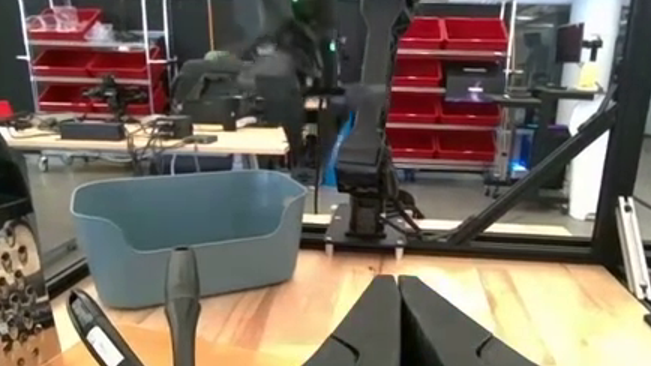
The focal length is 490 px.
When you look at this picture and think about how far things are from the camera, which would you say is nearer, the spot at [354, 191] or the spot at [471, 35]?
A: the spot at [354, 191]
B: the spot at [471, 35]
A
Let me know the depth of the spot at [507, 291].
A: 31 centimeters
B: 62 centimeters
B
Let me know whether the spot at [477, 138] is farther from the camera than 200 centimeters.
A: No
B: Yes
B
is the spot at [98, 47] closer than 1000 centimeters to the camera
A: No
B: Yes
B
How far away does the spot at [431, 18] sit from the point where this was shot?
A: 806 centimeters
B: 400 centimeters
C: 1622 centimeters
B
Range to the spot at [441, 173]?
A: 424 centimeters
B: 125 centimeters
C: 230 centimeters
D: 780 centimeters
A
